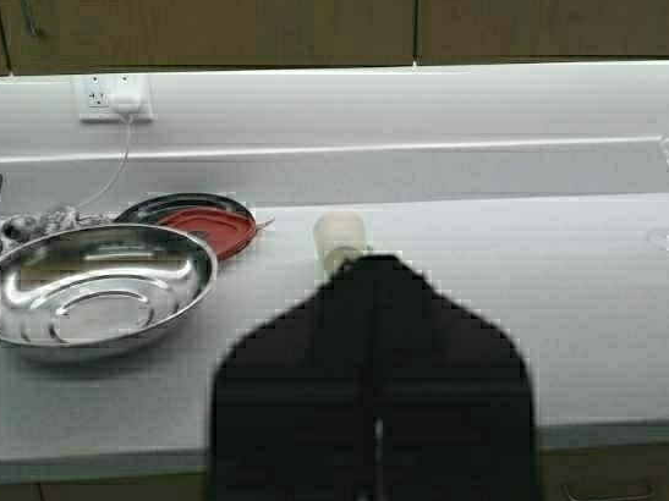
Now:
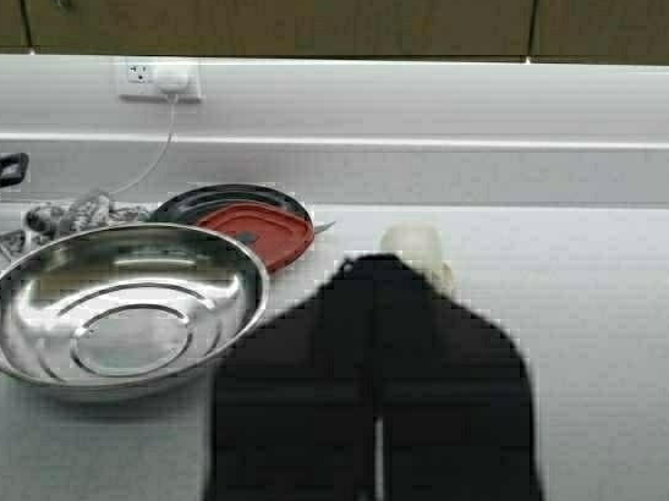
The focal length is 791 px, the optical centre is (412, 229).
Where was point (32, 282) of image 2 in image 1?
[15, 274]
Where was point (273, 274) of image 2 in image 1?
[222, 262]
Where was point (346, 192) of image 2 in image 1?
[284, 195]
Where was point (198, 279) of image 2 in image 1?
[157, 267]
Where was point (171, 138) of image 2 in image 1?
[128, 154]
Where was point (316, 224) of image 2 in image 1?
[258, 222]
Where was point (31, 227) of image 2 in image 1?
[7, 236]
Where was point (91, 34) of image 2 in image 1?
[61, 58]
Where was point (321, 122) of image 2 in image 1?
[258, 135]
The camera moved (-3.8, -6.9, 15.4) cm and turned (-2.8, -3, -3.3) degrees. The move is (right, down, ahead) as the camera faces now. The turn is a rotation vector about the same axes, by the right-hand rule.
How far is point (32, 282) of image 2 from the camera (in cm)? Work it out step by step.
In image 1: (15, 274)
Lens distortion: small
Corrected for the turn = (15, 274) rotated by (2.8, 3, 3.3) degrees = (65, 214)
Shift in y = 214 - 282 = -68 px
Pixels from centre = 214 - 229 = -15 px
Depth = (focal length * move down - pixels from centre * move ahead) / shift = (791 * (-6.9) - (-15) * 15.4) / (-68) = (-5457.9 - (-231)) / (-68) = -5226.9 / (-68) = 76.9 cm
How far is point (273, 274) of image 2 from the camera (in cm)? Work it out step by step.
In image 1: (222, 262)
Lens distortion: small
Corrected for the turn = (222, 262) rotated by (2.8, 3, 3.3) degrees = (265, 214)
Shift in y = 214 - 274 = -60 px
Pixels from centre = 214 - 229 = -15 px
Depth = (focal length * move down - pixels from centre * move ahead) / shift = (791 * (-6.9) - (-15) * 15.4) / (-60) = (-5457.9 - (-231)) / (-60) = -5226.9 / (-60) = 87.1 cm
